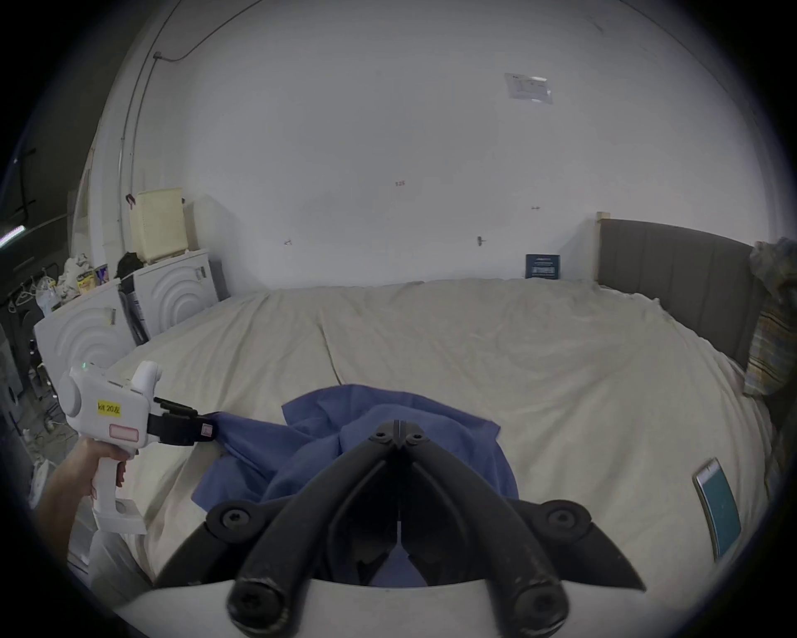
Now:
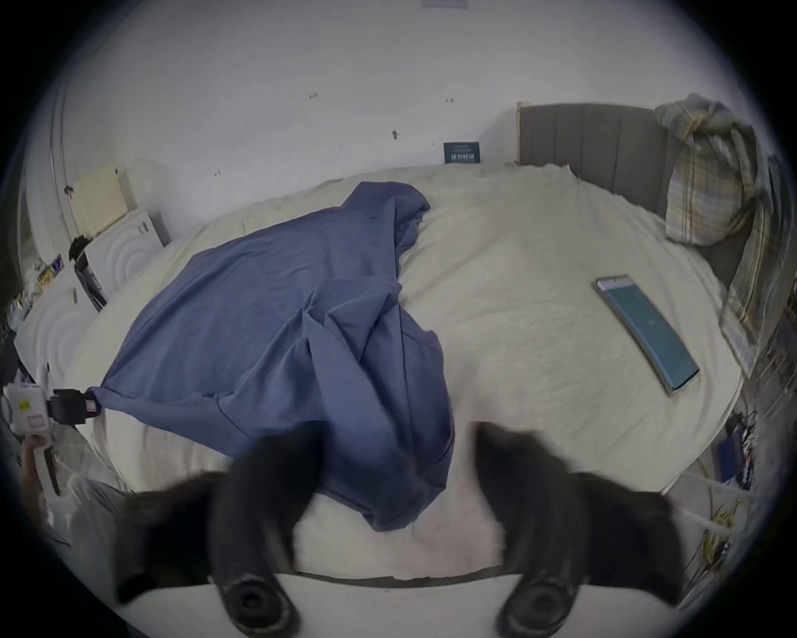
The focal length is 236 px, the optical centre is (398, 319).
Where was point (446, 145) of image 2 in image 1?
[528, 256]
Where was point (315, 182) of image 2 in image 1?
[390, 278]
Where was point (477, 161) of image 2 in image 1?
[557, 276]
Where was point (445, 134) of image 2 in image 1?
[527, 244]
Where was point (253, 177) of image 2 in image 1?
[325, 257]
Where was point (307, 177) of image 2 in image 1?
[383, 271]
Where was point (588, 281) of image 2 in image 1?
[689, 478]
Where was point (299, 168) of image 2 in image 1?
[376, 259]
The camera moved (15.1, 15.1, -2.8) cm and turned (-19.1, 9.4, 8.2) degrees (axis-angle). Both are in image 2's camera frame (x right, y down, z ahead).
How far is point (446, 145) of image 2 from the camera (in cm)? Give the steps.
In image 1: (528, 256)
Lens distortion: too large to triangulate
Depth by eye ≈ 90.6 cm
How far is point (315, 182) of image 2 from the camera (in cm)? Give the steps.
In image 1: (390, 278)
Lens distortion: too large to triangulate
Depth by eye ≈ 100.3 cm
